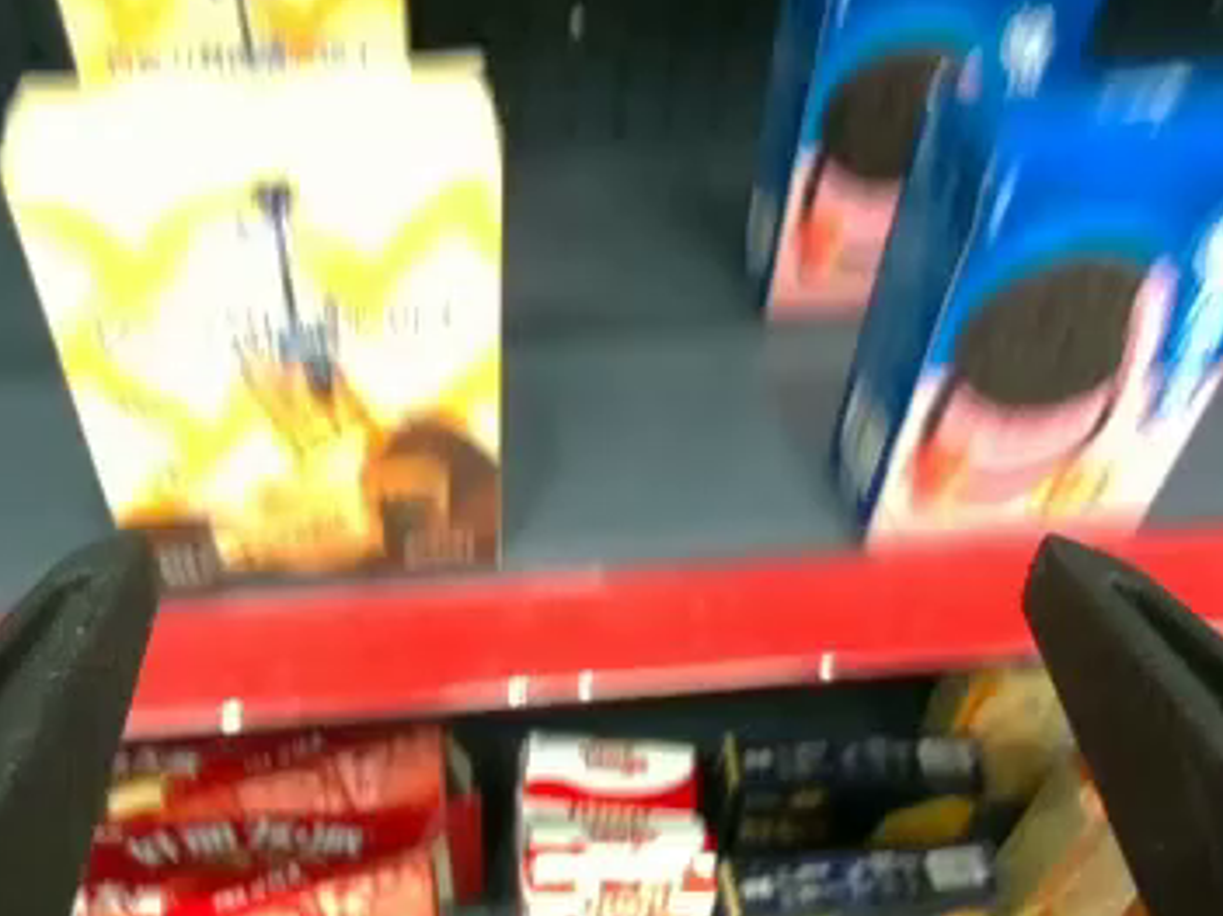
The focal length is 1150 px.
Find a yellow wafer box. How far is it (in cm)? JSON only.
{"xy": [256, 214], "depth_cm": 26.2}
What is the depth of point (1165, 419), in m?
0.336
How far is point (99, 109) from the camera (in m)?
0.249
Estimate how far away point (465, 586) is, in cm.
35.6
